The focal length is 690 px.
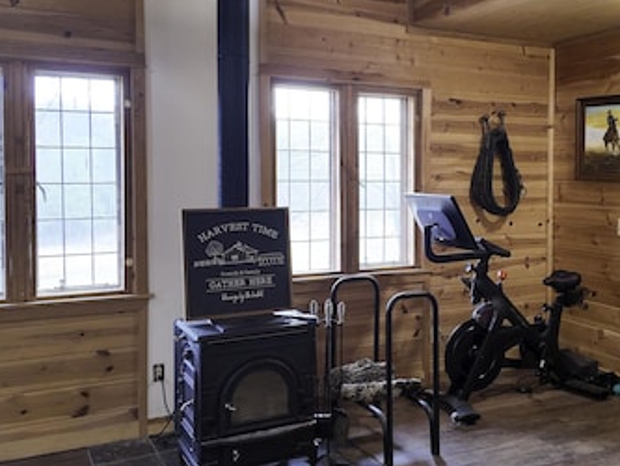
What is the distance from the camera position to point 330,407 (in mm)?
3796

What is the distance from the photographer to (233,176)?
3.77 m

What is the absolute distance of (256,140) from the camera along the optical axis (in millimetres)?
4360

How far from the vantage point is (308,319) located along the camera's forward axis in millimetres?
3593

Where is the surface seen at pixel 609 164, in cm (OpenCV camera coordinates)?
(212, -48, 464)

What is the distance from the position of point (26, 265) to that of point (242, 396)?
1.45 meters

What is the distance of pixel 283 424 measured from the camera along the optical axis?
3465 mm

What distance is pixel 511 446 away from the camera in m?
3.77

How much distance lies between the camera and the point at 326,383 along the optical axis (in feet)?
12.5

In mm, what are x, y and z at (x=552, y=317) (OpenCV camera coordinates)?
(1669, 589, 4624)

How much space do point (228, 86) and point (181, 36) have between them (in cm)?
65

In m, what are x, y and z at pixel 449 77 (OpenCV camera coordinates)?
(1.00, -1.12, 4.85)

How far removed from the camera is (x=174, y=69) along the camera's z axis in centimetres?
416

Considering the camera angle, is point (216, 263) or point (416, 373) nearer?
point (216, 263)

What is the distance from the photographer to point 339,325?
161 inches

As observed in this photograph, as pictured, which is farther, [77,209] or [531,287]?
[531,287]

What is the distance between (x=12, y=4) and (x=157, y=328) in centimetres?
192

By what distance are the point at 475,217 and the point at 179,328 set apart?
7.89 ft

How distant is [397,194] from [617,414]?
2.06 meters

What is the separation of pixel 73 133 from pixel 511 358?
322 cm
